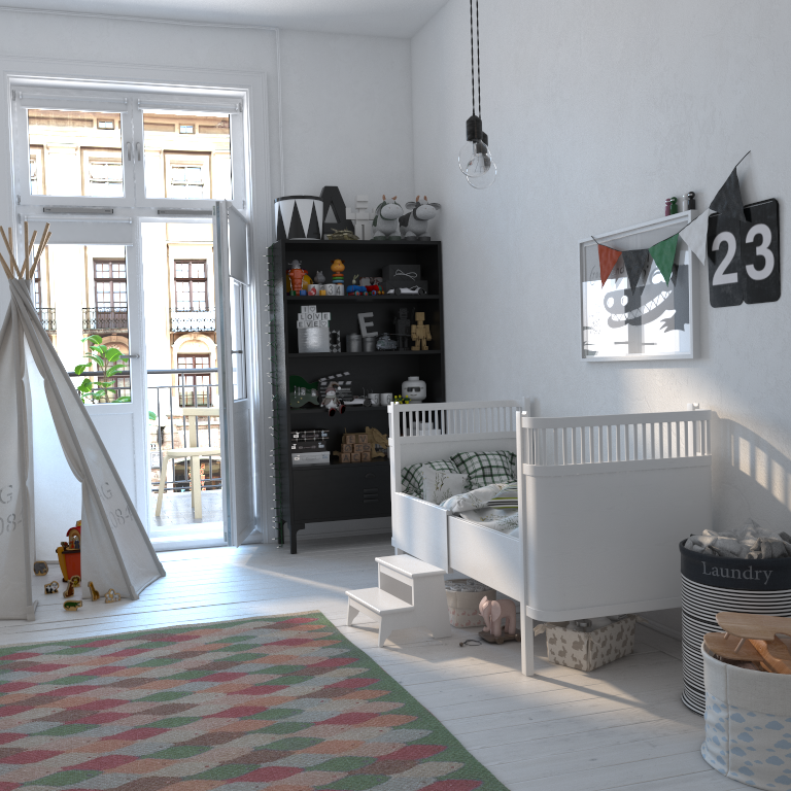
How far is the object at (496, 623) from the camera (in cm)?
324.9
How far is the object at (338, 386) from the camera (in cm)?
520.4
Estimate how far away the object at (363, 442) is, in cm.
522.3
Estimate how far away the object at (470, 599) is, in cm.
352.0
